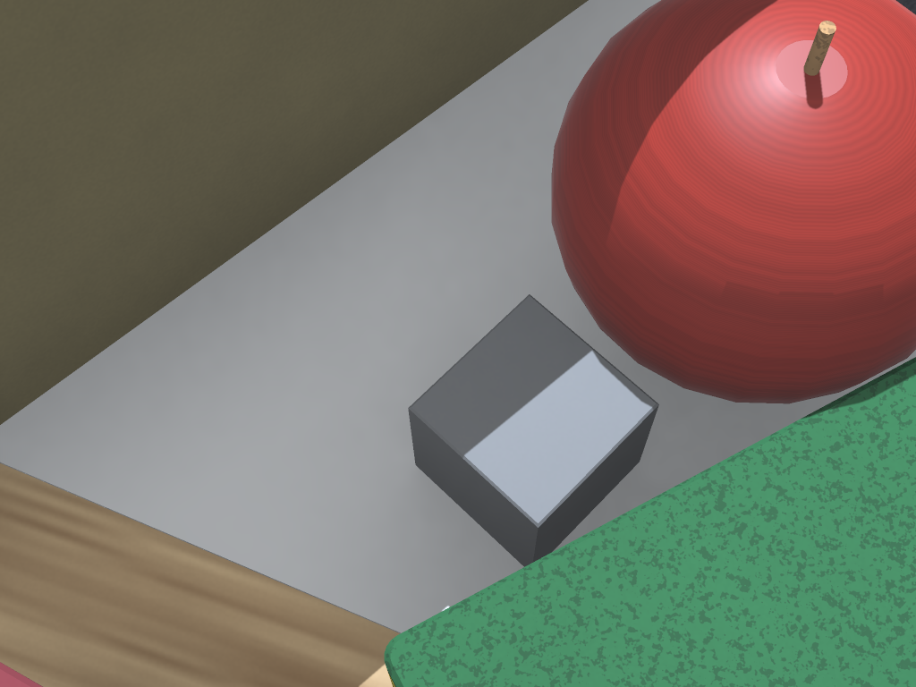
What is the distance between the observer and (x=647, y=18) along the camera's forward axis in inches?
8.71

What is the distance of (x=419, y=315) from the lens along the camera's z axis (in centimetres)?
26.4

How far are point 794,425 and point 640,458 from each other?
40 mm

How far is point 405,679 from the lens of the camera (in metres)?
0.198

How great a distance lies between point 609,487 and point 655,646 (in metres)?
0.048

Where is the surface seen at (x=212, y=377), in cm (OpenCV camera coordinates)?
(-4.9, 0.7, 25.9)

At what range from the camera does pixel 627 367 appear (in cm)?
25.9

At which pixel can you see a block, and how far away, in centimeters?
(530,430), 22.1 centimeters

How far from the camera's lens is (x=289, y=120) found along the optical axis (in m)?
0.248

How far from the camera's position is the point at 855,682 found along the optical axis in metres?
0.197

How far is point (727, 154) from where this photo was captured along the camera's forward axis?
20.0cm

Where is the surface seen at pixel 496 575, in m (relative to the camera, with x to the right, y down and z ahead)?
(0.007, 0.043, 0.242)

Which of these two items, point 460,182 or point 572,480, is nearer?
point 572,480

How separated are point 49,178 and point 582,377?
9.5cm

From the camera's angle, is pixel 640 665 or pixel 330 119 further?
pixel 330 119

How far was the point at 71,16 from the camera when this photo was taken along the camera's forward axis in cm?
18.9

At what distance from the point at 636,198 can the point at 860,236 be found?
0.035 m
